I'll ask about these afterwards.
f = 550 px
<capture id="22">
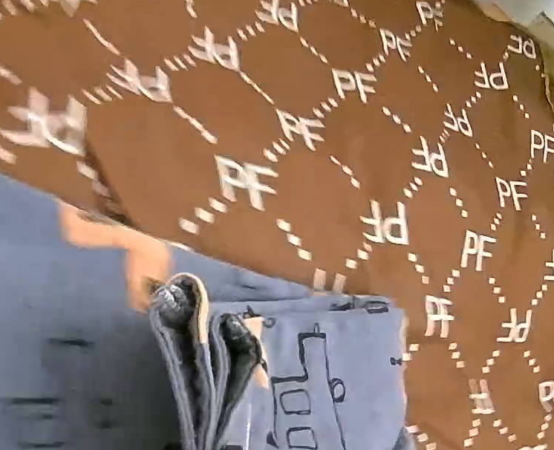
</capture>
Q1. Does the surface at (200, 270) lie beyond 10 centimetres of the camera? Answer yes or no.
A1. yes

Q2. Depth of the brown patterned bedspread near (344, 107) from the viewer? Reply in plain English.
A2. Seen from the camera, the brown patterned bedspread near (344, 107) lies at a depth of 33.8 centimetres.

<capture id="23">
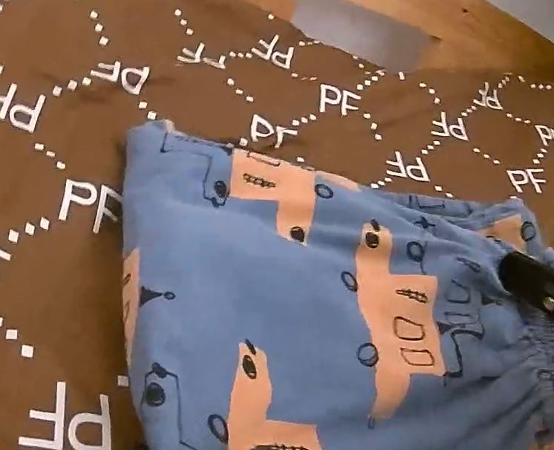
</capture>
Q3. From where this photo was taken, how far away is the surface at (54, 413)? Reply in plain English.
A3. The surface at (54, 413) has a depth from the camera of 17.6 centimetres.

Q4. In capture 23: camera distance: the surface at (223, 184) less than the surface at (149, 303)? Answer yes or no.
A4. no

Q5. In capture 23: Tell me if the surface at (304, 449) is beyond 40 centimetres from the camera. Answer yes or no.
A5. no

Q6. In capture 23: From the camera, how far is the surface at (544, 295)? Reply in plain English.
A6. The depth of the surface at (544, 295) is 22.3 centimetres.

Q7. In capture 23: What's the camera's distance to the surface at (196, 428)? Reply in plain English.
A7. Seen from the camera, the surface at (196, 428) lies at a depth of 16.3 centimetres.

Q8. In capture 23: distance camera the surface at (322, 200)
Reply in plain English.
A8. The surface at (322, 200) is at a depth of 26.2 centimetres.

